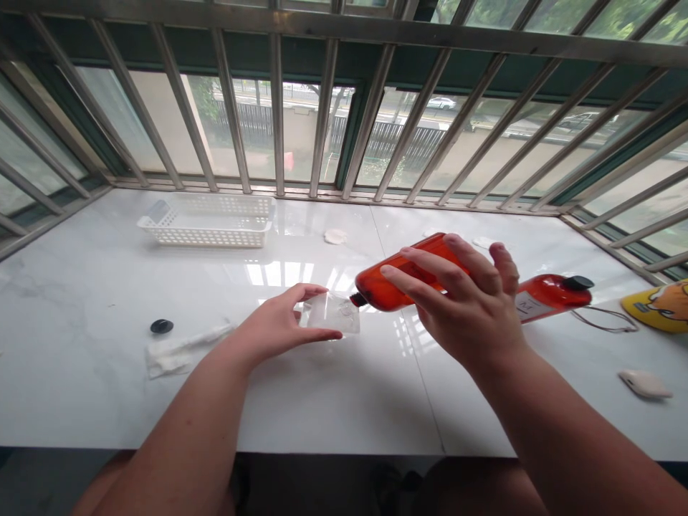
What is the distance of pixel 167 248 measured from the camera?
0.44 m

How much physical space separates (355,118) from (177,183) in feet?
1.74

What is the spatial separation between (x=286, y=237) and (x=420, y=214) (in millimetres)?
485

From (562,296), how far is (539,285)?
2.9cm

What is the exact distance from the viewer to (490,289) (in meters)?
0.22

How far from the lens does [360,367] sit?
34.7cm

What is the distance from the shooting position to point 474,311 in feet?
0.71

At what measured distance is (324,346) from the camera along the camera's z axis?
35.1cm

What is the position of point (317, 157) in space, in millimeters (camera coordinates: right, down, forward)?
(-70, -340, 555)

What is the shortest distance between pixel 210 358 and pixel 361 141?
617 mm

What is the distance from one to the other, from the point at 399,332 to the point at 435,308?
20.4 centimetres

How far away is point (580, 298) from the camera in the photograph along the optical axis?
15.06 inches

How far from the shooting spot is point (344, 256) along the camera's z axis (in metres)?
1.14

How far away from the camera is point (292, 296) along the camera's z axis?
11.69 inches

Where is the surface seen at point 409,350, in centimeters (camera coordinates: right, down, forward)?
(10.2, 19.5, 37.9)

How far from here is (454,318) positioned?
0.22m

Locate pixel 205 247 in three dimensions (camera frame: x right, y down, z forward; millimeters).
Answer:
(-314, -30, 458)
